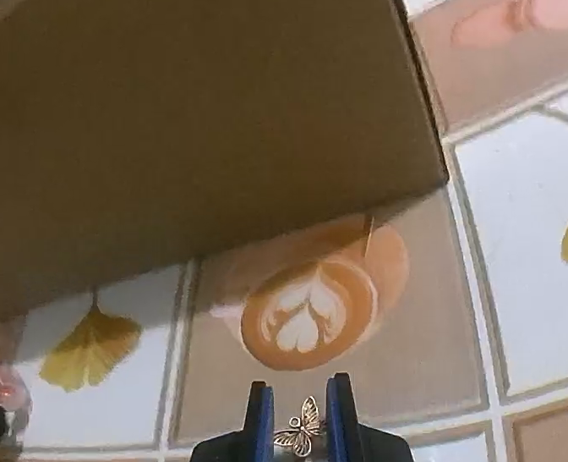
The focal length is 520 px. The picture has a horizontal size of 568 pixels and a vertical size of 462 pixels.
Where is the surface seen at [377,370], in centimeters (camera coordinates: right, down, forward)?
(2.5, 3.7, 13.6)

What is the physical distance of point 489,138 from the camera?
0.538 feet

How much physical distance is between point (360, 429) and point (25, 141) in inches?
4.91

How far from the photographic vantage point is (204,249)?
189 millimetres

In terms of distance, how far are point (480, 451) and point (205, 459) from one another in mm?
64

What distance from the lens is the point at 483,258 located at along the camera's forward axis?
0.140 m

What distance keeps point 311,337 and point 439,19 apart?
0.534ft

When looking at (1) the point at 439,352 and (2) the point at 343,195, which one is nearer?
(1) the point at 439,352

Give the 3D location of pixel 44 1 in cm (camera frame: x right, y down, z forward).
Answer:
(-5.9, -5.7, 11.0)

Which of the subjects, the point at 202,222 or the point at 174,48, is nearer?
the point at 174,48

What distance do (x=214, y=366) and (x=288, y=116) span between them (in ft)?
0.261

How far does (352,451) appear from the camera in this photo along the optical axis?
0.088 meters

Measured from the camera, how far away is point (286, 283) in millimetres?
169

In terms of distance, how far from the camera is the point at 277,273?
0.565 feet

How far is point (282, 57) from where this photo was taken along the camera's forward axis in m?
0.129

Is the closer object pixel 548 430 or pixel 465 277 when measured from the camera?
pixel 548 430

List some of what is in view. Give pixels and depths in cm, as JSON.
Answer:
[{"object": "small gold butterfly charm", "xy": [299, 431], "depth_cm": 12.6}]

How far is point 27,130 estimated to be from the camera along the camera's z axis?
0.141 metres
